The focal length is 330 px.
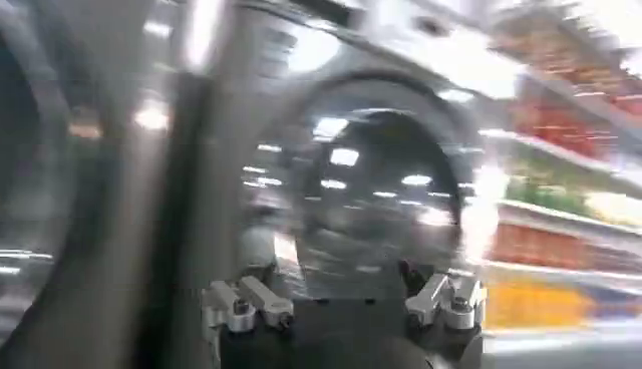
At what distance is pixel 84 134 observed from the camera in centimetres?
44.4

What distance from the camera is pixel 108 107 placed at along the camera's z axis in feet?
1.467

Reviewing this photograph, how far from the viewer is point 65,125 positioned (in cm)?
43.7

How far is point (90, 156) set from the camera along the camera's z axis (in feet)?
1.467

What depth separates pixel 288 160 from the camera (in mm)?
568

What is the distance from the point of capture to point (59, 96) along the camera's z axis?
1.414ft

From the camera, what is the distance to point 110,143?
45.1cm

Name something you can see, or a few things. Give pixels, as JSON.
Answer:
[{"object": "chrome-ringed porthole", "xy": [380, 190]}]
